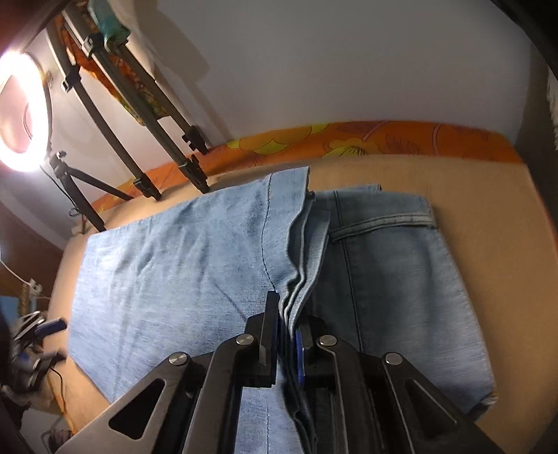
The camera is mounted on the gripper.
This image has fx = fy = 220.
Where along the depth axis is the spot at pixel 127,334, counting from the camera, in centimetres?
approx. 16.0 centimeters
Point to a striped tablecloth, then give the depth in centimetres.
I don't see any striped tablecloth in this image.
Where along the depth axis is the spot at pixel 216,302, counting from the camera, in centimetres?
approx. 14.4 centimeters
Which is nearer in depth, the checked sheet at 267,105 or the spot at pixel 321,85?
This image doesn't seem to have a checked sheet in it.
Where in the image can you see the pale blue jeans?
209,265
Along the viewing direction, how far away is the folded-over leg at 296,279, in centimetres?
approx. 11.5 centimeters
